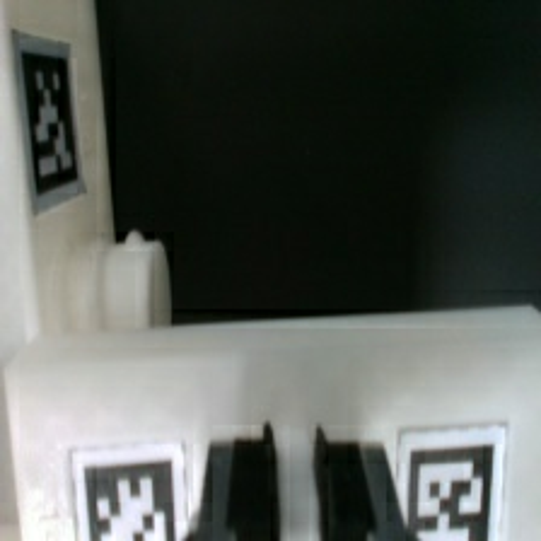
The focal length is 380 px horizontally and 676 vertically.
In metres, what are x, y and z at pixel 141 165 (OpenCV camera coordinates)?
(-0.047, -0.020, 0.135)

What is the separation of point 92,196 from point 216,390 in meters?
0.074

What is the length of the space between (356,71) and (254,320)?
61mm

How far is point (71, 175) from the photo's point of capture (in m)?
0.111

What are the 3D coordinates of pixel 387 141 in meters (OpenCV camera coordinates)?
(0.039, -0.024, 0.131)

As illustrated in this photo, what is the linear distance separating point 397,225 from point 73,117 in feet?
0.349

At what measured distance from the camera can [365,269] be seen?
138 millimetres

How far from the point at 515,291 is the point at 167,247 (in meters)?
0.126

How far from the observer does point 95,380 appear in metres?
0.070

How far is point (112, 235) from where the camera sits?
0.135 meters

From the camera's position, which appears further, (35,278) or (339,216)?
(339,216)

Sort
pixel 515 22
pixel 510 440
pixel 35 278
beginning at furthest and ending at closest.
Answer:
pixel 515 22 → pixel 35 278 → pixel 510 440

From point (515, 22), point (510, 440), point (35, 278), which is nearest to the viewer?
point (510, 440)

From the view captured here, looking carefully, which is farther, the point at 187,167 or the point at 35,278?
the point at 187,167

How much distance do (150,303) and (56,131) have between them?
0.121 feet

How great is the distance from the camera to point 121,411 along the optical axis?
0.070 m

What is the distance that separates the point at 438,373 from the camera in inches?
2.82

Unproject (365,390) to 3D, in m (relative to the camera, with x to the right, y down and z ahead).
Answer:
(0.017, 0.013, 0.071)

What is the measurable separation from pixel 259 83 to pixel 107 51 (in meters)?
0.052

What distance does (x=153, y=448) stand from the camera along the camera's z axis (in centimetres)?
7.1

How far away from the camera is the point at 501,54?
0.415 ft

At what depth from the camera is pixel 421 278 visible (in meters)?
0.137

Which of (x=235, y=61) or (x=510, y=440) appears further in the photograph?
(x=235, y=61)
